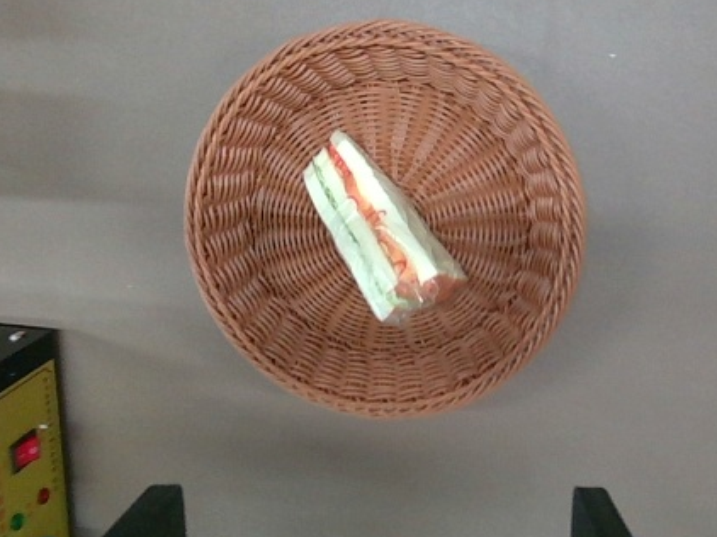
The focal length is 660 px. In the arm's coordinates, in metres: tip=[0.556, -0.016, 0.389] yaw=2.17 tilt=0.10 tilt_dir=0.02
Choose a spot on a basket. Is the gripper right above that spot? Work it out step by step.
Basket: pixel (267, 311)
Going straight down, the gripper lands at: (433, 264)
Gap right in the image ~ -0.140 m
Gap up in the image ~ -0.059 m
Image right, in the arm's axes = (cos(yaw), sin(yaw)) = (cos(2.17), sin(2.17)) = (-0.564, 0.826)
Image up, in the arm's axes = (-sin(yaw), cos(yaw)) = (-0.826, -0.564)
Move = gap right * image right + gap up * image up = -0.140 * (-0.564, 0.826) + (-0.059) * (-0.826, -0.564) = (0.128, -0.082) m
Target = tip + move = (0.556, -0.016) + (0.128, -0.082) = (0.684, -0.098) m
Distance to move = sqrt(0.128**2 + (-0.082)**2) = 0.152 m
Lined up (within 0.02 m)? 0.152 >= 0.02, so no
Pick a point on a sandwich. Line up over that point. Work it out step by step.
Sandwich: pixel (379, 226)
Going straight down, the gripper lands at: (433, 264)
Gap right in the image ~ -0.036 m
Gap up in the image ~ 0.022 m
Image right, in the arm's axes = (cos(yaw), sin(yaw)) = (cos(2.17), sin(2.17)) = (-0.564, 0.826)
Image up, in the arm's axes = (-sin(yaw), cos(yaw)) = (-0.826, -0.564)
Move = gap right * image right + gap up * image up = -0.036 * (-0.564, 0.826) + 0.022 * (-0.826, -0.564) = (0.002, -0.042) m
Target = tip + move = (0.556, -0.016) + (0.002, -0.042) = (0.558, -0.058) m
Distance to move = sqrt(0.002**2 + (-0.042)**2) = 0.042 m
Already lined up (within 0.02 m)? 0.042 >= 0.02, so no
